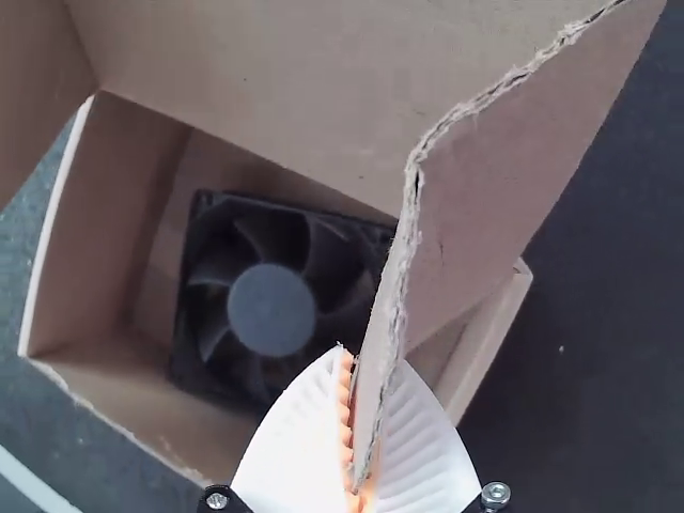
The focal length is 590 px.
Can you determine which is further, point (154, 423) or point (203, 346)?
point (203, 346)

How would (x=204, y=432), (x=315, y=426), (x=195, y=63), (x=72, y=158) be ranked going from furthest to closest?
(x=204, y=432) → (x=72, y=158) → (x=195, y=63) → (x=315, y=426)

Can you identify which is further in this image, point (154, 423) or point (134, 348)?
point (134, 348)

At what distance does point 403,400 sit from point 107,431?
25.8cm

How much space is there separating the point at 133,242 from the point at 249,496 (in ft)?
0.66

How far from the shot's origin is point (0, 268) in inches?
12.91

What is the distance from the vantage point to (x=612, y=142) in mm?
243

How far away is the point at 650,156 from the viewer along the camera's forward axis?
23.9cm

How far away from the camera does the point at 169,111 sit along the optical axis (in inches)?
7.67

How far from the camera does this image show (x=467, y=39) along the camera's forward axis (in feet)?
0.49

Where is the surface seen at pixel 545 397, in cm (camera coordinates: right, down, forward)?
(9.3, 6.1, 26.1)

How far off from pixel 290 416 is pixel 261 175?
17.4 cm

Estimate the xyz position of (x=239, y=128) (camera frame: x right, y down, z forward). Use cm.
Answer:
(-3.6, -4.7, 18.8)

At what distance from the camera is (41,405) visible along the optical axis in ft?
1.09

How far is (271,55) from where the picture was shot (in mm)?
169

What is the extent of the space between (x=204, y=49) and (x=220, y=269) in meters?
0.11

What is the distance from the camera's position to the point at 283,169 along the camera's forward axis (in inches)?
10.92

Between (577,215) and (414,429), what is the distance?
167 mm

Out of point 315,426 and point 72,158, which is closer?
point 315,426

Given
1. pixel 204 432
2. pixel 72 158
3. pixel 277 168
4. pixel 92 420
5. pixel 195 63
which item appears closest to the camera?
pixel 195 63

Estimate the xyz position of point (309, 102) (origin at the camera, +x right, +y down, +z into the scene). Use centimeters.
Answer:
(-1.2, -5.1, 17.4)

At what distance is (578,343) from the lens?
255 mm
